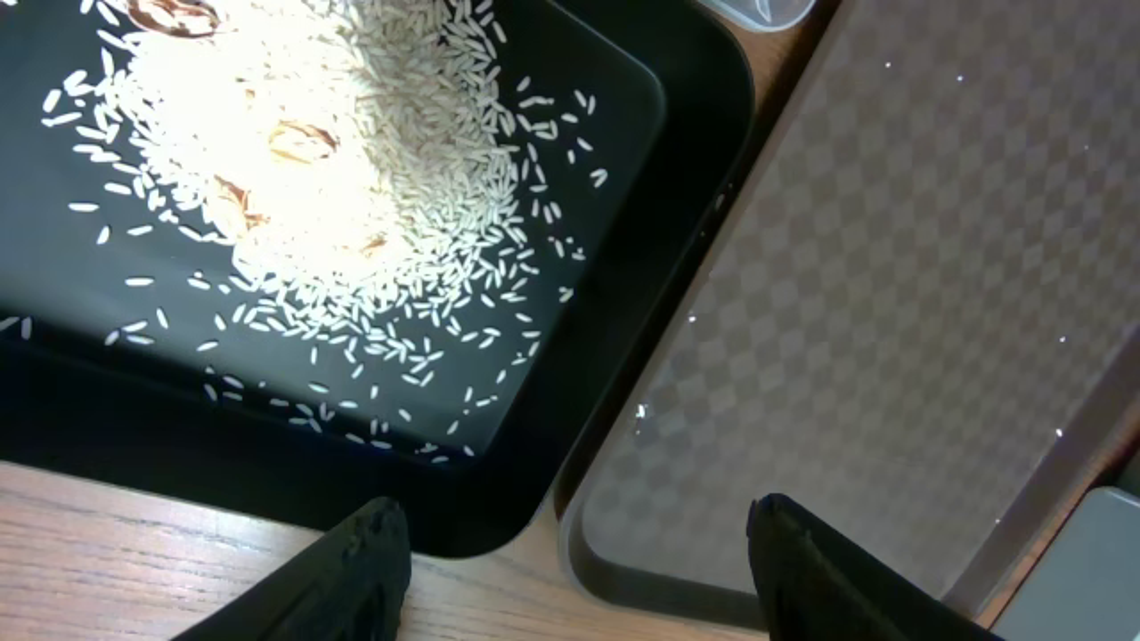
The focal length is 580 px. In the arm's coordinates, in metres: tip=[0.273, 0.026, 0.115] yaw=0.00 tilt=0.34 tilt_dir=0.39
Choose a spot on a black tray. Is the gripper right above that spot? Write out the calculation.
Black tray: at (107, 410)
Going straight down, the gripper lands at: (465, 306)
Offset right in the image ≈ -0.110 m
Offset up in the image ≈ -0.020 m
Image right, in the arm's axes = (cos(yaw), sin(yaw)) = (cos(0.00), sin(0.00)) = (1.000, 0.000)
Image up, in the arm's axes = (-sin(yaw), cos(yaw)) = (0.000, 1.000)
Move = offset right × image right + offset up × image up = -0.110 × (1.000, 0.000) + (-0.020) × (0.000, 1.000) = (-0.110, -0.020) m
Goal = tip + move = (0.273, 0.026) + (-0.110, -0.020) = (0.163, 0.006) m
Length of the move = √((-0.110)² + (-0.020)²) = 0.112 m
Lined up (within 0.02 m)? 0.112 ≥ 0.02, so no
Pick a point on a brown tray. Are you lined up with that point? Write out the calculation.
Brown tray: at (893, 321)
Going straight down, the gripper lands at: (465, 306)
Offset right in the image ≈ 0.199 m
Offset up in the image ≈ -0.023 m
Image right, in the arm's axes = (cos(yaw), sin(yaw)) = (cos(0.00), sin(0.00)) = (1.000, 0.000)
Image up, in the arm's axes = (-sin(yaw), cos(yaw)) = (0.000, 1.000)
Move = offset right × image right + offset up × image up = 0.199 × (1.000, 0.000) + (-0.023) × (0.000, 1.000) = (0.199, -0.023) m
Goal = tip + move = (0.273, 0.026) + (0.199, -0.023) = (0.472, 0.003) m
Length of the move = √(0.199² + (-0.023)²) = 0.200 m
Lined up (within 0.02 m)? 0.200 ≥ 0.02, so no
